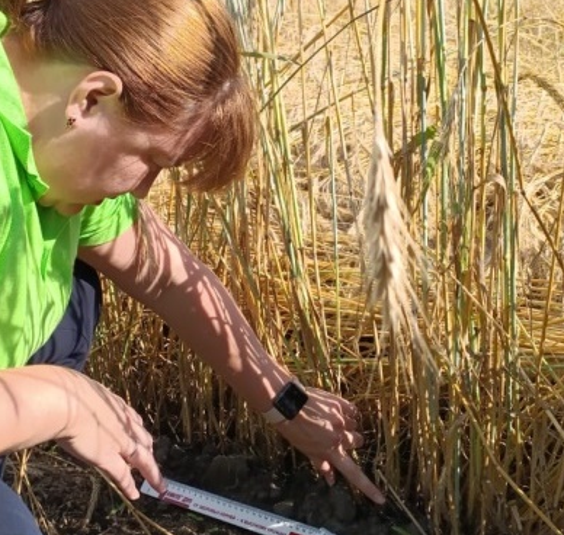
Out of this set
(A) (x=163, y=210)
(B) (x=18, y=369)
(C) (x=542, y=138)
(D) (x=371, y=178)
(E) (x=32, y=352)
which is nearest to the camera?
(D) (x=371, y=178)

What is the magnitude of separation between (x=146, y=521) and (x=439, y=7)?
933mm

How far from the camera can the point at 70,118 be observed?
1001 mm

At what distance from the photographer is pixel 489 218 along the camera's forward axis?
54.3 inches

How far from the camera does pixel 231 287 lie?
64.8 inches

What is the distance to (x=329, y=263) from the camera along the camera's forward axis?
1895 mm

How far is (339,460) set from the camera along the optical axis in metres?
1.49

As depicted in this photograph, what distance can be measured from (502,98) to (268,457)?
0.82 m

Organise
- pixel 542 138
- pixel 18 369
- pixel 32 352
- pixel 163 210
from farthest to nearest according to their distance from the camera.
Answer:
1. pixel 542 138
2. pixel 163 210
3. pixel 32 352
4. pixel 18 369

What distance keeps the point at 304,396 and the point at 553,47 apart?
255cm

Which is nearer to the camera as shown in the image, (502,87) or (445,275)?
(502,87)

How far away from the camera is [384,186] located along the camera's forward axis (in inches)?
22.7

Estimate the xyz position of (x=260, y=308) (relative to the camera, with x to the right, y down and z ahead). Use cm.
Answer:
(-3, 7, 160)

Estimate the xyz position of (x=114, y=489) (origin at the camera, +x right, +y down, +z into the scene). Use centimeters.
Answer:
(-29, 38, 167)

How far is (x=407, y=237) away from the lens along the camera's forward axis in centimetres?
64

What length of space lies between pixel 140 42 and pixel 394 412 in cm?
70

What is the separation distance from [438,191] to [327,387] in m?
0.43

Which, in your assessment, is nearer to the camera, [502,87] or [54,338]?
[502,87]

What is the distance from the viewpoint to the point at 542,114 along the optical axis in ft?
9.13

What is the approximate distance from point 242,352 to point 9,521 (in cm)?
48

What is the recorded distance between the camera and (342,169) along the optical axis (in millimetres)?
2475

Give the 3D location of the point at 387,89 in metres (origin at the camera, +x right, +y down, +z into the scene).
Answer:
(0.13, -0.22, 1.27)
